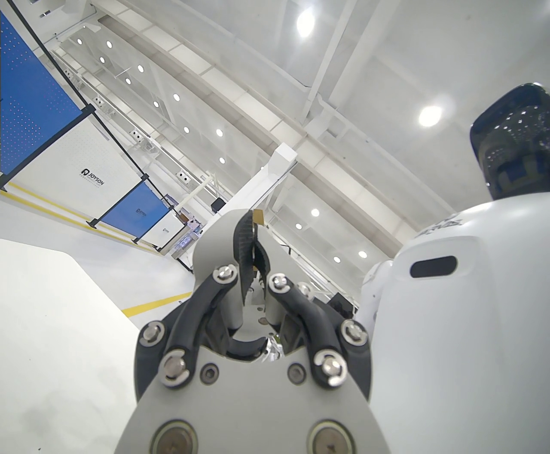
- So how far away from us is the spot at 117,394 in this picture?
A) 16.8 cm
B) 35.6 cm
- B
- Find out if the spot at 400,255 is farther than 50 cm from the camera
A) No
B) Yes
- A
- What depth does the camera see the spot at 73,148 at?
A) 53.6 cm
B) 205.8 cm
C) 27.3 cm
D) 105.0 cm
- B
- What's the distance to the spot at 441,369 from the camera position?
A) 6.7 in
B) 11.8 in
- A
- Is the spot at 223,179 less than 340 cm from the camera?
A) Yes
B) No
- B
